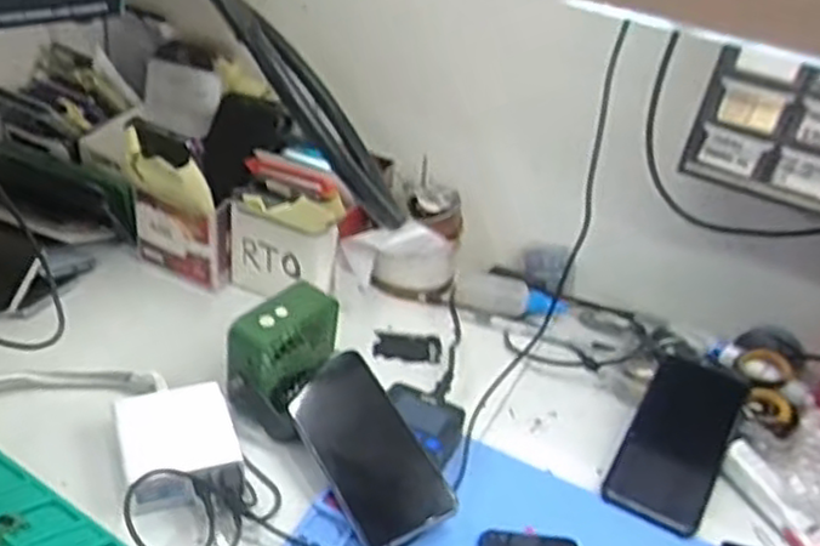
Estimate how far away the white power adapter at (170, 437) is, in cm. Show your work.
Opposite edges: (119, 458), (237, 434)
Actual size: about 9.3 cm
Size in the image = sqrt((237 - 119)^2 + (458 - 434)^2) = 120 px
Focal length: about 840 px
Distance from the camera = focal length * actual size / size in the image = 840 * 9.3 / 120 = 65.1 cm
